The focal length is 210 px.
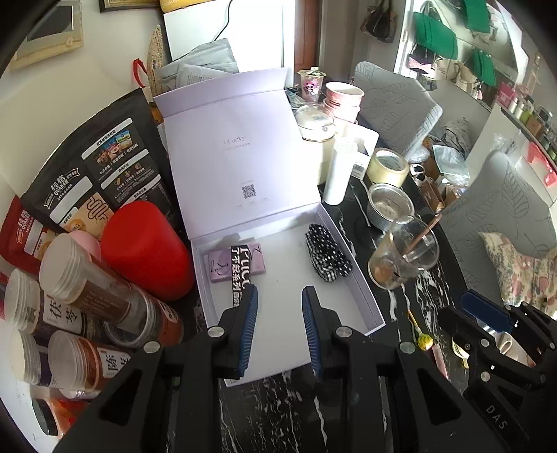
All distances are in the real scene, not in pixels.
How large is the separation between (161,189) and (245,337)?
299 mm

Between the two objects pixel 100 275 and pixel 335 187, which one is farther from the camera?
pixel 335 187

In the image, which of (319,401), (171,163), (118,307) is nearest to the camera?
(118,307)

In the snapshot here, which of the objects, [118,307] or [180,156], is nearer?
[118,307]

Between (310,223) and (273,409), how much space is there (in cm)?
32.5

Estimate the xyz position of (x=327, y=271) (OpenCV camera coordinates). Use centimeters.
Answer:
(7.4, 5.4, 31.4)

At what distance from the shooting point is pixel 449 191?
1189 mm

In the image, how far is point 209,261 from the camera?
340 millimetres

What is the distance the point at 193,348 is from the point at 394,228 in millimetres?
284

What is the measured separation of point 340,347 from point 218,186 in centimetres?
29.8

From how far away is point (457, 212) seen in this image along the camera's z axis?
1.519 feet

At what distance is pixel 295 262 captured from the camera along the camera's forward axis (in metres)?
0.35

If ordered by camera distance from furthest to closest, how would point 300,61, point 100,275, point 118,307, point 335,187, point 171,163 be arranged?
point 300,61
point 335,187
point 171,163
point 118,307
point 100,275

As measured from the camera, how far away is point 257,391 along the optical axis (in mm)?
250

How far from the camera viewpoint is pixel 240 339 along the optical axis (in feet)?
0.26

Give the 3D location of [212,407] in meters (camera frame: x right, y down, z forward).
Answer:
(-0.019, 0.049, 0.045)

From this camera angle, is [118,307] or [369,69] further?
[369,69]

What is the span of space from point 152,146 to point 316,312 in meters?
0.30

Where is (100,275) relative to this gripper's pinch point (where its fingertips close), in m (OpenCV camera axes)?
(-0.170, 0.004, 0.020)

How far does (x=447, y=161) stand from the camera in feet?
4.10

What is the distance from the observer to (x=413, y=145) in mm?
480

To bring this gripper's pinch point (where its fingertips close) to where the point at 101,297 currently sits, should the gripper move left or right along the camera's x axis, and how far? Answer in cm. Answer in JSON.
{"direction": "left", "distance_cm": 17.0}

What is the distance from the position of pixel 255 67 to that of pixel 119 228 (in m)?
0.85

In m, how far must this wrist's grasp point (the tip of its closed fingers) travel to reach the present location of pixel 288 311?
0.20

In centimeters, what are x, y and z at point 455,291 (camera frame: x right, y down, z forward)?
(36.4, 11.4, 31.4)

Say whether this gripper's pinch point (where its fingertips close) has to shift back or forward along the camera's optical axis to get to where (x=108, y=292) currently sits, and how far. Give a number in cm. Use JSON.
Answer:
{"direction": "forward", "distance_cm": 2.8}

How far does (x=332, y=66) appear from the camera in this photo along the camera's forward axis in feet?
8.04
